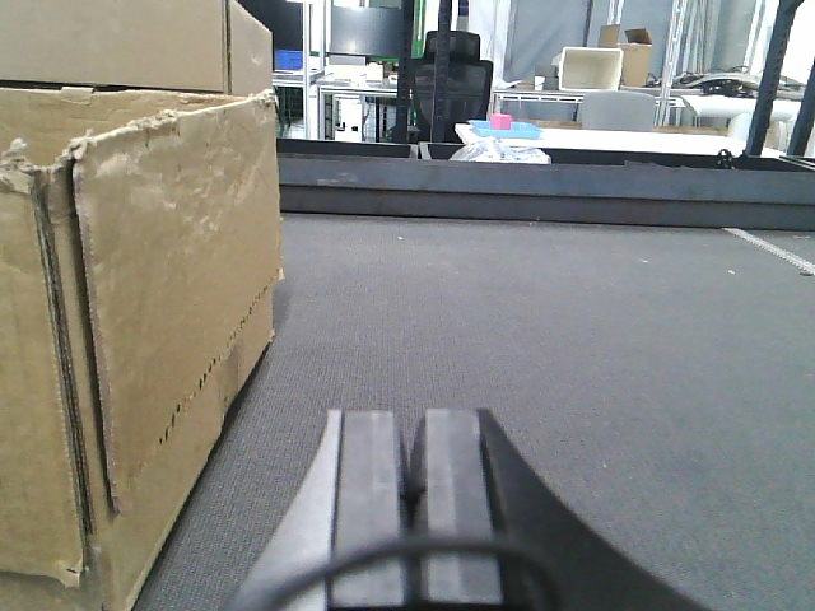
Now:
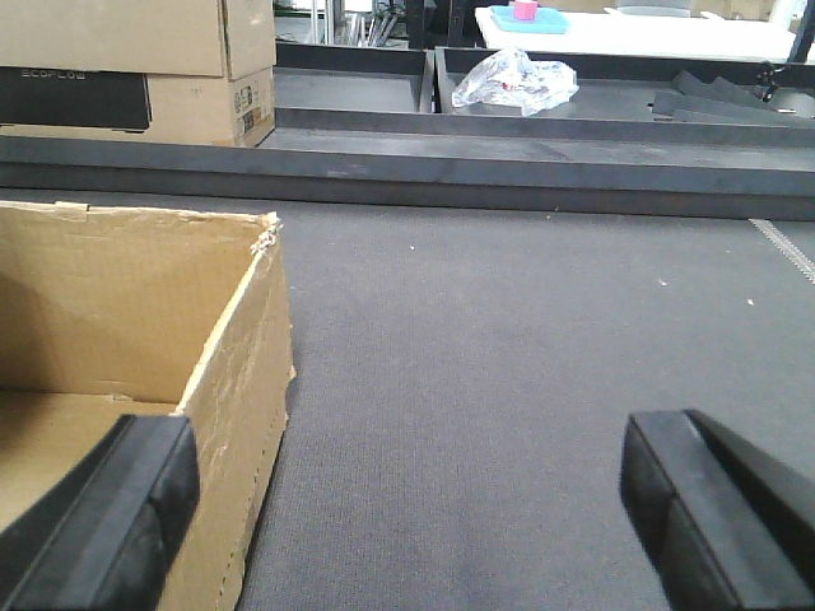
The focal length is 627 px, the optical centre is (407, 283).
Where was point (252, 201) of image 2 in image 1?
hidden
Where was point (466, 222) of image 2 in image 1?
[452, 224]
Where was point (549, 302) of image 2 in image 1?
[535, 271]
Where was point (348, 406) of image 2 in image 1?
[336, 330]
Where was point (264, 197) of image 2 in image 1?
hidden
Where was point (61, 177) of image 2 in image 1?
hidden
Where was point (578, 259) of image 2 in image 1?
[562, 246]
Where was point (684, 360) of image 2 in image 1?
[671, 305]
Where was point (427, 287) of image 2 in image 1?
[415, 260]
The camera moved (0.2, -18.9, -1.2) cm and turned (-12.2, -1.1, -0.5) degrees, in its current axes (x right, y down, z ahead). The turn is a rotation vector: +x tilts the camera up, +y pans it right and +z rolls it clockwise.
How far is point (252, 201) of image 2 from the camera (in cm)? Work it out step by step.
Same point in image 1: hidden, so can't triangulate
Depth ≈ 90.4 cm
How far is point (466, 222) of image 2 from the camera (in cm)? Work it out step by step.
Same point in image 1: (452, 224)
Lens distortion: small
With the camera's turn undone = (452, 224) rotated by (12.2, 1.1, 0.5) degrees = (468, 85)
Disparity in y = 85 - 222 = -137 px
Pixels from centre = 85 - 283 = -198 px
Depth = (focal length * move down - pixels from centre * move ahead) / disparity = (627 * (-18.9) - (-198) * (-1.2)) / (-137) = (-11850.3 - 237.6) / (-137) = -12087.9 / (-137) = 88.2 cm
